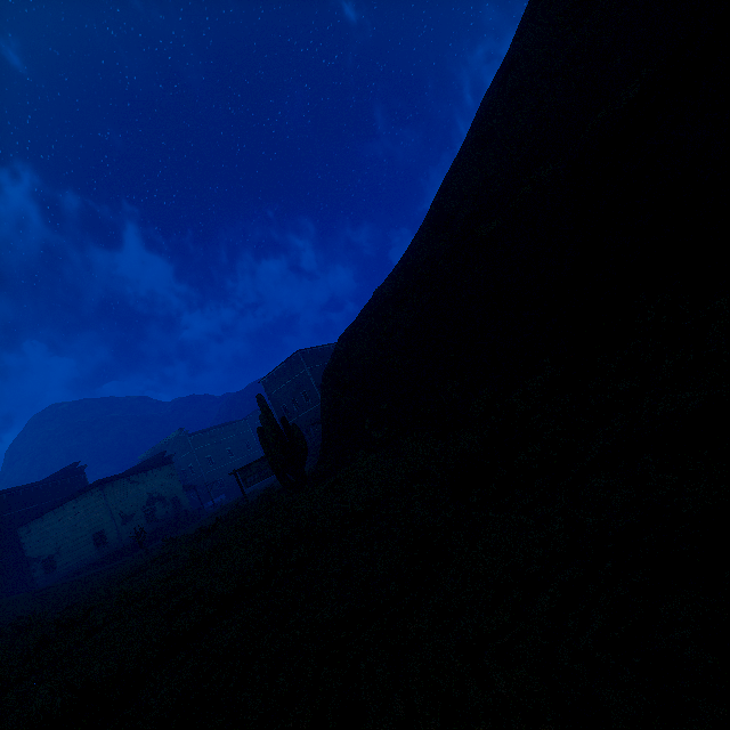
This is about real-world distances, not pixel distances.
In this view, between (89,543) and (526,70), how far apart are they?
1811 inches

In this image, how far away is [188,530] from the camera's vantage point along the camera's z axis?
84.6 ft

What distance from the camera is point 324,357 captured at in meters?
41.9

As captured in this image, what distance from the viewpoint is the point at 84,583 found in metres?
22.4

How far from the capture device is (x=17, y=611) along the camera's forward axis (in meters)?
20.4

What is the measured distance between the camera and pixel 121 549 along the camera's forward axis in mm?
33156

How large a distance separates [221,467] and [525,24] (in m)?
60.4

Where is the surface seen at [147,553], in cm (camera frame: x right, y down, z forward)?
(-1357, 1179, 2280)

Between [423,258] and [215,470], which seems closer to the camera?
[423,258]

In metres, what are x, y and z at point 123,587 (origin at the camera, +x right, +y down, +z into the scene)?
(-6.52, 6.02, 9.86)

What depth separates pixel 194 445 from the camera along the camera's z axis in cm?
5606

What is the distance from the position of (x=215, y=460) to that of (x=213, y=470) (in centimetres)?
168

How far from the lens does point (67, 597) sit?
2011 centimetres

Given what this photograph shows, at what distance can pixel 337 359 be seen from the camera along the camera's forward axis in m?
16.8

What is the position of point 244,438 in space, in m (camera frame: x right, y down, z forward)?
(-21.14, 12.93, 64.12)

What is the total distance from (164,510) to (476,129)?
4394 cm

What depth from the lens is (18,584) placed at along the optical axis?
3447 cm

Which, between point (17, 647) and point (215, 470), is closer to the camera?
point (17, 647)

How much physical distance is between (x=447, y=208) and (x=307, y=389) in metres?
28.4

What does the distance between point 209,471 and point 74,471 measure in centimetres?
1643
